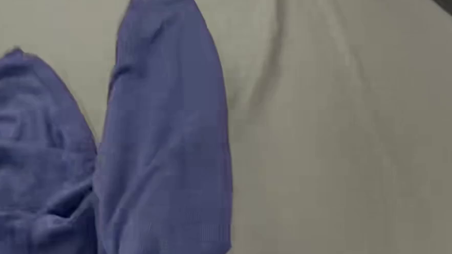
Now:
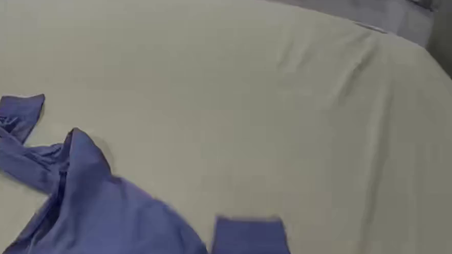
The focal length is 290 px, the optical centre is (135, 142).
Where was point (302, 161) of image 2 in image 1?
out of view
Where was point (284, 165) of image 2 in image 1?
out of view
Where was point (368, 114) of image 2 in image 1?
out of view
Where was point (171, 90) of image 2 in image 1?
out of view
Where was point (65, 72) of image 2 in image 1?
out of view
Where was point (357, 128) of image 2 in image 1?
out of view
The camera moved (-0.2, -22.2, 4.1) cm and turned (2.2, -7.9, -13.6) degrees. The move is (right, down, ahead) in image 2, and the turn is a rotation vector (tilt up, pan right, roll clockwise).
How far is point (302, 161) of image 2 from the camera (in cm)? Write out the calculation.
In image 1: out of view, so can't triangulate
Estimated depth ≈ 36.8 cm
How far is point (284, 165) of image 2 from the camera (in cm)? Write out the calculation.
In image 1: out of view, so can't triangulate
Estimated depth ≈ 36.4 cm
